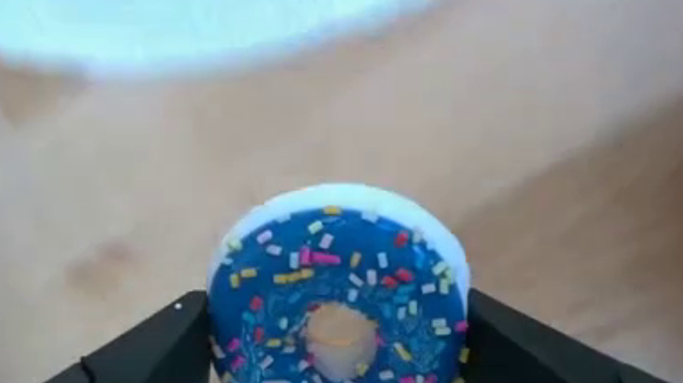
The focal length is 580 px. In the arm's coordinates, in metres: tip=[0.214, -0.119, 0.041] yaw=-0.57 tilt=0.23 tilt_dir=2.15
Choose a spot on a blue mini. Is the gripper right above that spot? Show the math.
Blue mini: at (337, 342)
Going straight down, the gripper lands at: (336, 320)
Error right in the image ≈ 0.002 m
Error up in the image ≈ 0.002 m
Image right, in the arm's axes = (cos(yaw), sin(yaw)) = (cos(-0.57), sin(-0.57)) = (0.842, -0.540)
Image up, in the arm's axes = (-sin(yaw), cos(yaw)) = (0.540, 0.842)
Move = error right × image right + error up × image up = 0.002 × (0.842, -0.540) + 0.002 × (0.540, 0.842) = (0.003, 0.001) m
Target = tip + move = (0.214, -0.119) + (0.003, 0.001) = (0.217, -0.118) m
Length of the move = √(0.003² + 0.001²) = 0.003 m
Lined up (within 0.02 m)? 0.003 < 0.02, so yes
